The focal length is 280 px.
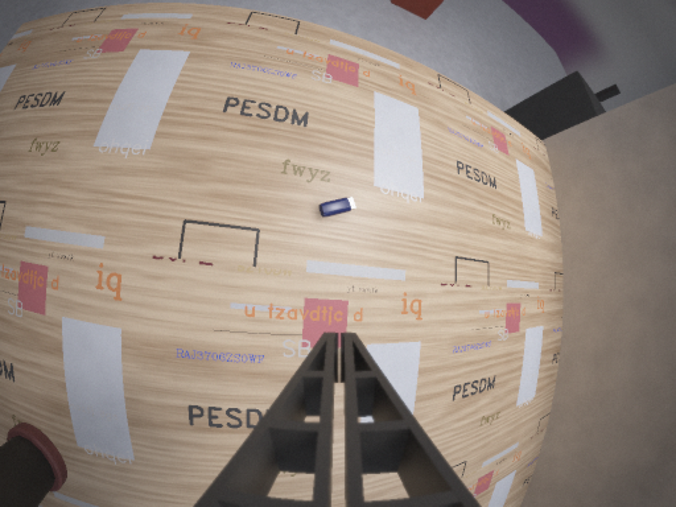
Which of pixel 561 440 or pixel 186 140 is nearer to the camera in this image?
pixel 186 140

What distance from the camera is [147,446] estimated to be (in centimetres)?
19.0

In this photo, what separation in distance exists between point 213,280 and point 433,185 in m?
0.298

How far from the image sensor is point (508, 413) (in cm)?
37.9

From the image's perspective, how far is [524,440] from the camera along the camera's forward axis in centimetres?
39.9

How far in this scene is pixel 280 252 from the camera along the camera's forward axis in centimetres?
27.1

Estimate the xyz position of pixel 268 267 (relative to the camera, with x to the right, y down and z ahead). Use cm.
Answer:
(-6.8, 1.4, 26.5)

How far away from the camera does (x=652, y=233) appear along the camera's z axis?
28.4 cm

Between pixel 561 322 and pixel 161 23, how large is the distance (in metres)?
0.927

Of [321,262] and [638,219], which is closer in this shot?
[321,262]

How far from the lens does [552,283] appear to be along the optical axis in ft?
1.529

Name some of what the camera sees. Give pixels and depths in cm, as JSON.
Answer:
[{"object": "plug", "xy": [337, 206], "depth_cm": 28.8}]

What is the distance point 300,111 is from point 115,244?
0.250m

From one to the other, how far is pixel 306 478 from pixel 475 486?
34.8cm

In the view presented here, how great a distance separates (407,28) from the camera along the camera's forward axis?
54.14 inches

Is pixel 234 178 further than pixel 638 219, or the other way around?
pixel 638 219

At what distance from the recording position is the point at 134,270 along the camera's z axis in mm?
215

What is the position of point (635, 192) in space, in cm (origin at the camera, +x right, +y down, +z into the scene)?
(60.5, -12.5, 32.0)
